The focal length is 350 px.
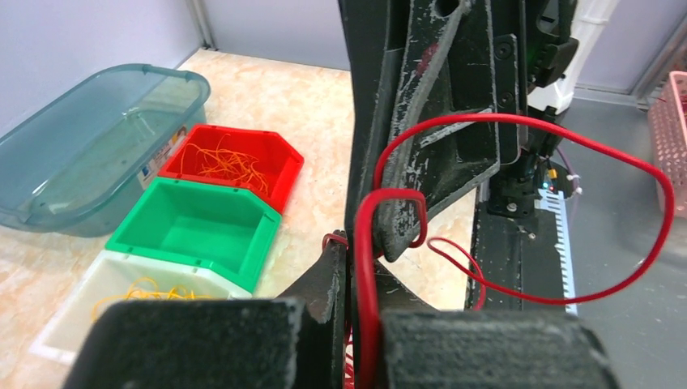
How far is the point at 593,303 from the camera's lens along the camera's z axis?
44.2 centimetres

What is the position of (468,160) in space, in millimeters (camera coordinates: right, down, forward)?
(49, -14, 145)

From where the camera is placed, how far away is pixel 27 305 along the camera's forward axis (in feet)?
1.486

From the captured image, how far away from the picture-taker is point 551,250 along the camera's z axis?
48.9 cm

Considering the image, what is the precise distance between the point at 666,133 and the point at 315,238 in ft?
1.990

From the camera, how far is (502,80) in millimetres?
134

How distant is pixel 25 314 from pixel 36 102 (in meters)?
0.358

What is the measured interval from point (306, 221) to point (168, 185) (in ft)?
0.660

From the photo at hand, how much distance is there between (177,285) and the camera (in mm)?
424

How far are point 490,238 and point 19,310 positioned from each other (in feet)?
2.105

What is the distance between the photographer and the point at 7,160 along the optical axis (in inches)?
21.37

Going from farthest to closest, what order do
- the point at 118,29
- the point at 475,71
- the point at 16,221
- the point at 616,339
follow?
the point at 118,29, the point at 16,221, the point at 616,339, the point at 475,71

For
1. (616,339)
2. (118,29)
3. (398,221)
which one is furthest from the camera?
(118,29)

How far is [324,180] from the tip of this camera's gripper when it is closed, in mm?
444

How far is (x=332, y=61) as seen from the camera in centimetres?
87.9

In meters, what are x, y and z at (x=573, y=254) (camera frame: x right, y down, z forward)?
(0.316, 0.084, 0.489)

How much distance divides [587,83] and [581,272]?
0.477 m

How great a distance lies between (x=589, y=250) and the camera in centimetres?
49.1

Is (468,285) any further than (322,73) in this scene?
No

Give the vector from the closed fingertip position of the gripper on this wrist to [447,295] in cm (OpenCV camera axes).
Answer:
(12.9, 11.3, 30.7)

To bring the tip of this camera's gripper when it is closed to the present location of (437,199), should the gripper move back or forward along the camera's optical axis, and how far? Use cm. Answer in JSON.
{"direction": "back", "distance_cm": 2.9}

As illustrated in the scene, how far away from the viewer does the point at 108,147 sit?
648mm

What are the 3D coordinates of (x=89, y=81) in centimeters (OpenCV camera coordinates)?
(-48.7, -21.2, 64.9)

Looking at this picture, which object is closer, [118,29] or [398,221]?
[398,221]

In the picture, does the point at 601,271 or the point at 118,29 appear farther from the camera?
the point at 118,29

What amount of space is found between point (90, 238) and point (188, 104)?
308 millimetres

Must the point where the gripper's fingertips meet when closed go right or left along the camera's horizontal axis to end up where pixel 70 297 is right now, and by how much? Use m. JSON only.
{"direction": "left", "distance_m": 0.304}
